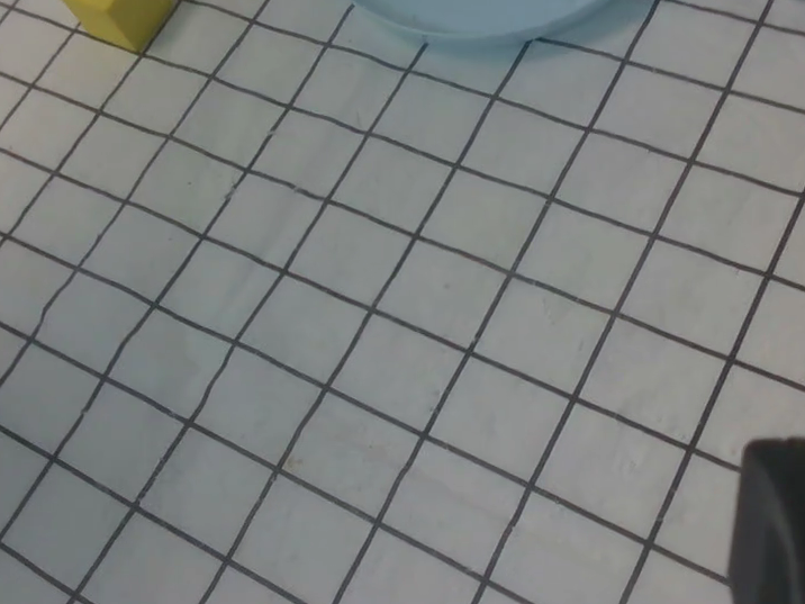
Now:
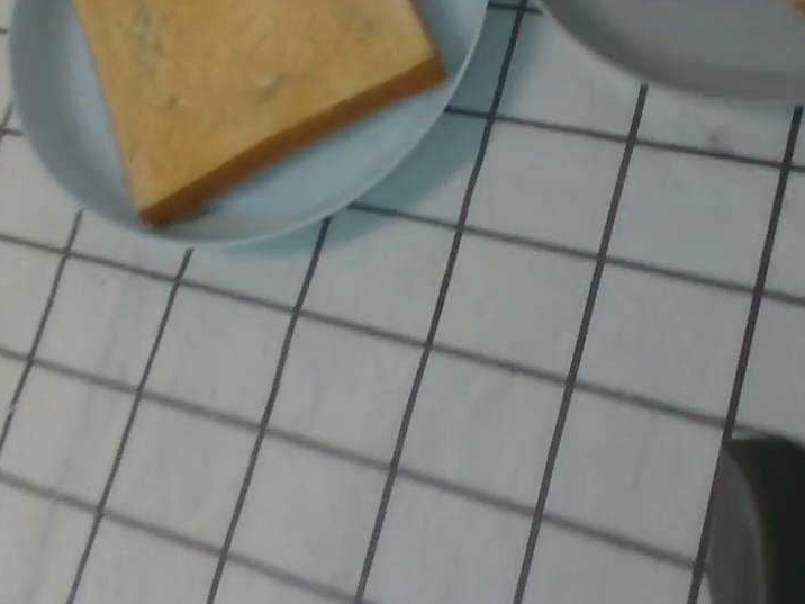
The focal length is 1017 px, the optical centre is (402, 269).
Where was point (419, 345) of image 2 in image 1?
[582, 128]
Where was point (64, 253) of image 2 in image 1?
[326, 45]
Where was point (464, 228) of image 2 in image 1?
[628, 62]
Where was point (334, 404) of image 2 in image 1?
[514, 156]
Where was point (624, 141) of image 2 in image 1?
[755, 23]
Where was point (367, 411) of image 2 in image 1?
[538, 162]
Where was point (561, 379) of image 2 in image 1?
[684, 158]
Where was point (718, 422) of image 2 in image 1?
[796, 193]
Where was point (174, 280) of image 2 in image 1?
[406, 70]
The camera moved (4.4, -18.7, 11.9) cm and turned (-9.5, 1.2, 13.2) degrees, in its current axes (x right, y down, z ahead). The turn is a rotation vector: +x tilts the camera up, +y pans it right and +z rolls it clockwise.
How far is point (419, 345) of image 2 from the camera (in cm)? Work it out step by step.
In image 1: (582, 128)
Lens distortion: small
Corrected for the turn = (582, 128) rotated by (9.5, -1.2, -13.2) degrees = (509, -84)
Shift in y = -84 - 345 = -429 px
Pixels from centre = -84 - 269 = -353 px
Depth = (focal length * move down - pixels from centre * move ahead) / shift = (1017 * (-18.7) - (-353) * 11.9) / (-429) = (-19017.9 - (-4200.7)) / (-429) = -14817.2 / (-429) = 34.5 cm
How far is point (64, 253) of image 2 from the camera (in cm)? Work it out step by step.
In image 1: (326, 45)
Lens distortion: small
Corrected for the turn = (326, 45) rotated by (9.5, -1.2, -13.2) degrees = (228, -112)
Shift in y = -112 - 253 = -365 px
Pixels from centre = -112 - 269 = -381 px
Depth = (focal length * move down - pixels from centre * move ahead) / shift = (1017 * (-18.7) - (-381) * 11.9) / (-365) = (-19017.9 - (-4533.9)) / (-365) = -14484 / (-365) = 39.7 cm
